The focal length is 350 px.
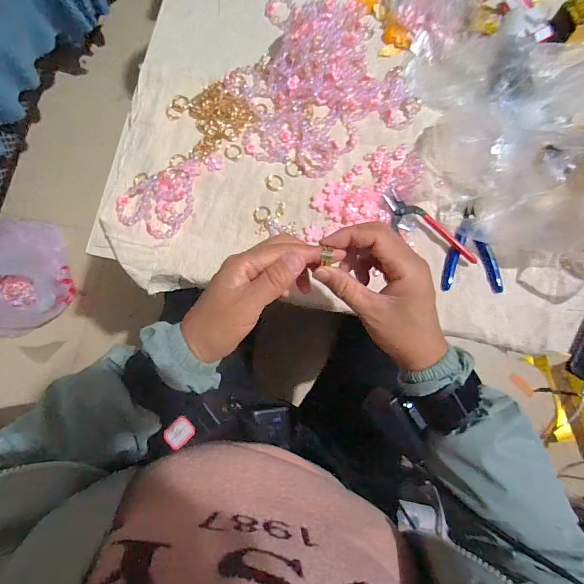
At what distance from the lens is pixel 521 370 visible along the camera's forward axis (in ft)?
3.200

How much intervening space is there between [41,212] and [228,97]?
95.6cm

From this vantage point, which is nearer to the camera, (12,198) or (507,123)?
(507,123)

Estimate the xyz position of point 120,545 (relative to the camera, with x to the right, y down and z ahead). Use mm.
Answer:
(-94, 140, 192)

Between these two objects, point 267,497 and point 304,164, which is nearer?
point 267,497

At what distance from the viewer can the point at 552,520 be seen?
285mm

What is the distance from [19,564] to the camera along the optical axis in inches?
6.45

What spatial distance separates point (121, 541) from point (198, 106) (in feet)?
1.601

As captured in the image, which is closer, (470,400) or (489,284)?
(470,400)

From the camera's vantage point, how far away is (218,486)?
25.5 cm

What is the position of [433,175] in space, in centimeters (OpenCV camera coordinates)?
(19.6, -16.1, 48.2)

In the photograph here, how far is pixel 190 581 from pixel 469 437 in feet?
0.759

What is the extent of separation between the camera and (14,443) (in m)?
0.290

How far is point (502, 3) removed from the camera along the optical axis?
0.529 metres

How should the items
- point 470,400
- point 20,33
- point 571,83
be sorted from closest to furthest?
point 470,400
point 571,83
point 20,33

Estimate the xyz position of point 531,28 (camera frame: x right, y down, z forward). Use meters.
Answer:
(0.356, -0.391, 0.518)

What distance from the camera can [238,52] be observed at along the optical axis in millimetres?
502

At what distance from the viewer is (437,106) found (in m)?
0.489

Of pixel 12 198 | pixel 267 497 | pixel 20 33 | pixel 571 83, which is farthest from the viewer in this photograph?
pixel 12 198

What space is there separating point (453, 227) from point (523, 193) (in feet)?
0.285

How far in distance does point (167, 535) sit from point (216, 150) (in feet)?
1.410

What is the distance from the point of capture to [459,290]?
0.473m

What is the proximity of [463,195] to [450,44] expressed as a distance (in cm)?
22.7
